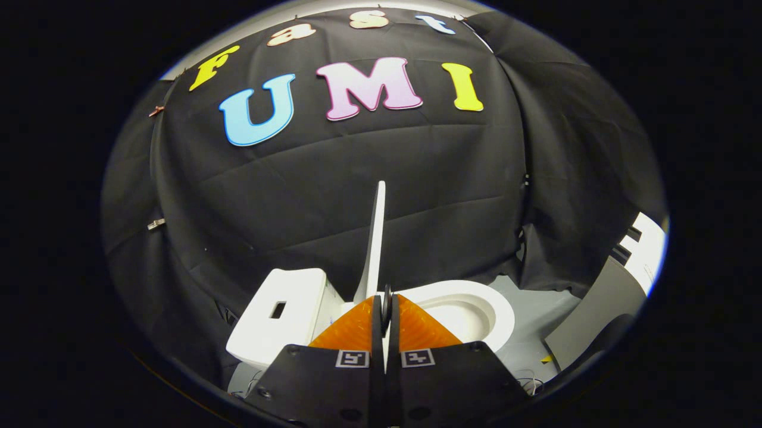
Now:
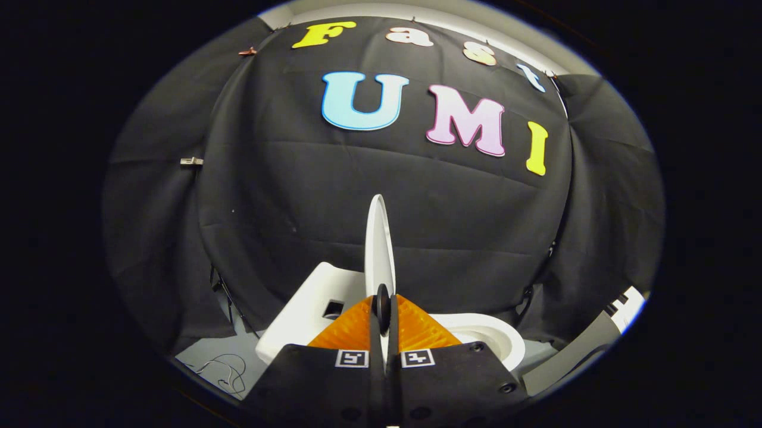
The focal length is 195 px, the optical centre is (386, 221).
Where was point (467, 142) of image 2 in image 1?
[373, 106]
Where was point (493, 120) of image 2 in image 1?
[396, 75]
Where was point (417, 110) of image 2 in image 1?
[311, 98]
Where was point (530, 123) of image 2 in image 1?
[444, 65]
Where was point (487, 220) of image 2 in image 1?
[431, 176]
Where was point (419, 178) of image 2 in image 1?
[336, 160]
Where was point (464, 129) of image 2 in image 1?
[365, 95]
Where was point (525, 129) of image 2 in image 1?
[440, 71]
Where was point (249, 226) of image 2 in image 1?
[221, 257]
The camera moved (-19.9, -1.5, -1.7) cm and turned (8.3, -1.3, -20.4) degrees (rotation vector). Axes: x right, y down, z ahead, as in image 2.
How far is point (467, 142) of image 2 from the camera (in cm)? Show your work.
In image 1: (373, 106)
Lens distortion: too large to triangulate
Depth by eye: about 66.6 cm
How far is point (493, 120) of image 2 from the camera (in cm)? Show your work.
In image 1: (396, 75)
Lens distortion: too large to triangulate
Depth by eye: about 64.4 cm
